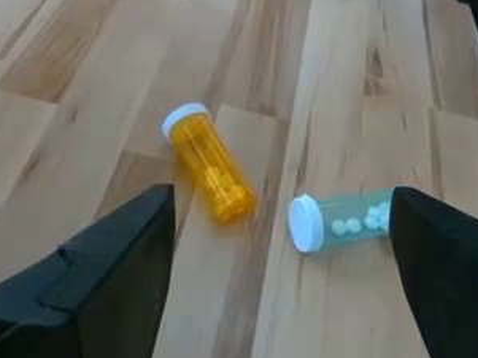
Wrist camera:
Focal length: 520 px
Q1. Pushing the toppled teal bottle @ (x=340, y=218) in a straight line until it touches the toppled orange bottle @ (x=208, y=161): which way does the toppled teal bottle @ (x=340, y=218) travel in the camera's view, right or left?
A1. left

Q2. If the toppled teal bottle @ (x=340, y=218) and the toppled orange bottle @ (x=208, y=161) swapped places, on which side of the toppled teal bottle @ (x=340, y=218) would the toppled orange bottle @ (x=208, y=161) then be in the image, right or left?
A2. right

